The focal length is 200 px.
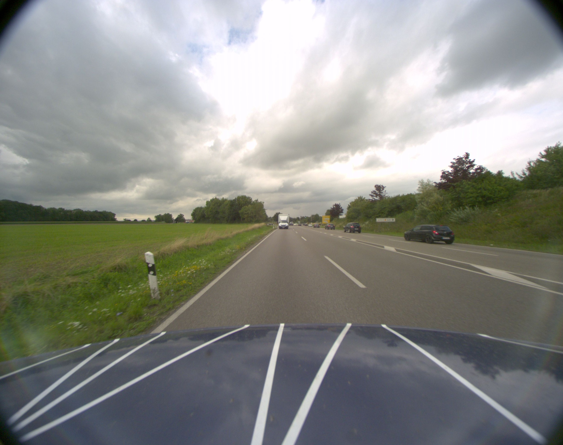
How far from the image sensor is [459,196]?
76.6 feet

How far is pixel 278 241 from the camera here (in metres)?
16.3

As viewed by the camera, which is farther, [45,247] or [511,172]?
[511,172]

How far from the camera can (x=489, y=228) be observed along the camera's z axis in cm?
1761

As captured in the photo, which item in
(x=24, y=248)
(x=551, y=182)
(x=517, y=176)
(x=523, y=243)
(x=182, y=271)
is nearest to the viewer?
(x=182, y=271)

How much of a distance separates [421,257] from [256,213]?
56960mm

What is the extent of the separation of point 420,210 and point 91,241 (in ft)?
120

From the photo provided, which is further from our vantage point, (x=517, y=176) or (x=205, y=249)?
(x=517, y=176)

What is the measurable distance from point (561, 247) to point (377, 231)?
20586mm

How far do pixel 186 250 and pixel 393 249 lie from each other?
1175 centimetres

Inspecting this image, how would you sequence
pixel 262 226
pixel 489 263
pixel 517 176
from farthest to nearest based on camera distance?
1. pixel 262 226
2. pixel 517 176
3. pixel 489 263

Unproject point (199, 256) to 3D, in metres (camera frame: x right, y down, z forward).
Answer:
(-4.50, 1.69, 10.69)

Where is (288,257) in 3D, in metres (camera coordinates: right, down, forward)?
(0.26, 1.52, 9.24)

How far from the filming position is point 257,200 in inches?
2762

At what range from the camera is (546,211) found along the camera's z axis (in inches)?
612

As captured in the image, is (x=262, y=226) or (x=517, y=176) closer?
(x=517, y=176)

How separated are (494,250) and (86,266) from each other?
68.6 feet

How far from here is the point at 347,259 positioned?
8.55 m

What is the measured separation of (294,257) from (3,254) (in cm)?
1529

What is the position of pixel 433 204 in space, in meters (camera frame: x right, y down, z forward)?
(18.62, -2.45, 24.39)

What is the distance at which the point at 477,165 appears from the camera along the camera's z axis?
2209 cm

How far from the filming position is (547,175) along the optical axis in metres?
20.3

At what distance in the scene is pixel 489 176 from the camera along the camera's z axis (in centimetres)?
2122
